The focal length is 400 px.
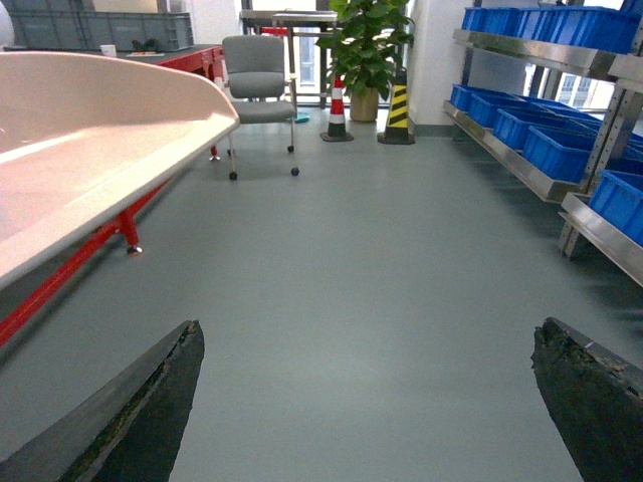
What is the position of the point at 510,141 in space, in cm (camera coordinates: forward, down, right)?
(243.6, -66.7, 112.0)

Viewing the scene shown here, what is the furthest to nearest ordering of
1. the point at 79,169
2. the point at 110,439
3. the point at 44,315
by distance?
the point at 44,315
the point at 79,169
the point at 110,439

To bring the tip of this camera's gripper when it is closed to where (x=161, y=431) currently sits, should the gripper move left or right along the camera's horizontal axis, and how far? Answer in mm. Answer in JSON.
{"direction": "left", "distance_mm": 41}

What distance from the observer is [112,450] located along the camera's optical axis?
64mm

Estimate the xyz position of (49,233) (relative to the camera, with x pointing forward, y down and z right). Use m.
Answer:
(0.180, -0.008, -0.124)

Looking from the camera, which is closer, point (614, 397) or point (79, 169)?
point (614, 397)

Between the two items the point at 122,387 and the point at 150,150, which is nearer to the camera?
the point at 122,387

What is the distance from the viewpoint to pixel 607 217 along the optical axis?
161.0 centimetres

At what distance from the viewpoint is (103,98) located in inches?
11.60

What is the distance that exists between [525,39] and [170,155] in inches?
100.10

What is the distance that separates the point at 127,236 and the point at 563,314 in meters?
2.04

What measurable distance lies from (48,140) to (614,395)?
349 millimetres

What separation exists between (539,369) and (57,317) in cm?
195.4

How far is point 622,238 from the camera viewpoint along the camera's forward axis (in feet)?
4.91

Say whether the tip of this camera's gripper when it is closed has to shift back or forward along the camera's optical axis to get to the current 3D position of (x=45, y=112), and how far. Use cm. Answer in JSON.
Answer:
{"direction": "forward", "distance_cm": 18.3}

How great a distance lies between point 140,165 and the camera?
241 millimetres

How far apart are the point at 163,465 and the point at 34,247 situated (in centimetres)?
13.7

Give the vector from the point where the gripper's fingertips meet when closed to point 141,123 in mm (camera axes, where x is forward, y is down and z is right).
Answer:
(204, -120, -150)

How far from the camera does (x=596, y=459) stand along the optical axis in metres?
0.08

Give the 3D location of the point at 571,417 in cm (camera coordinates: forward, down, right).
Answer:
(8.4, 3.5, 5.2)

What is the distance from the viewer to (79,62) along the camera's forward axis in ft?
0.98

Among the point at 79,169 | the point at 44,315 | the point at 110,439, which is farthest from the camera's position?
the point at 44,315

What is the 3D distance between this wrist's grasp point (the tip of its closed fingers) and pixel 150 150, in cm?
24.3

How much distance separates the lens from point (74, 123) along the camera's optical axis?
0.969 ft

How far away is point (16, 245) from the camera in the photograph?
17.0cm

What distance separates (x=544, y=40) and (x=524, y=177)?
28.01 inches

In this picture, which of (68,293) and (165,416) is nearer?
(165,416)
